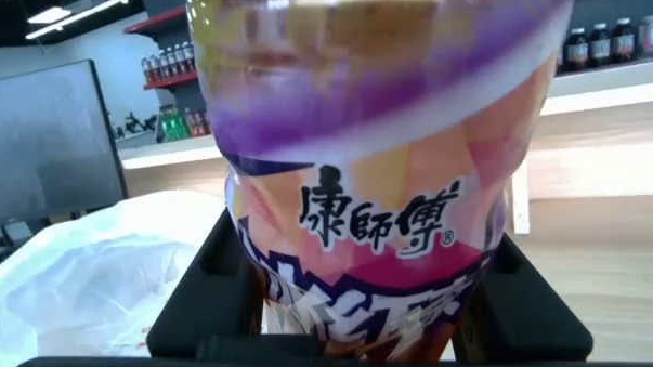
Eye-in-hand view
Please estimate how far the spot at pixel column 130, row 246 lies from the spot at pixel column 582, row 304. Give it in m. 0.576 m
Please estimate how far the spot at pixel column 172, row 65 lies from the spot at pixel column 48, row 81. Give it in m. 1.628 m
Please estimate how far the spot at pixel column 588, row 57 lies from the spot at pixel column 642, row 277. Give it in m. 1.490 m
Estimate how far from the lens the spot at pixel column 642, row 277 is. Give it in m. 0.362 m
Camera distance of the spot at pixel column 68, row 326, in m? 0.475 m
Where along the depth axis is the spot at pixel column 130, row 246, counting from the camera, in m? 0.531 m
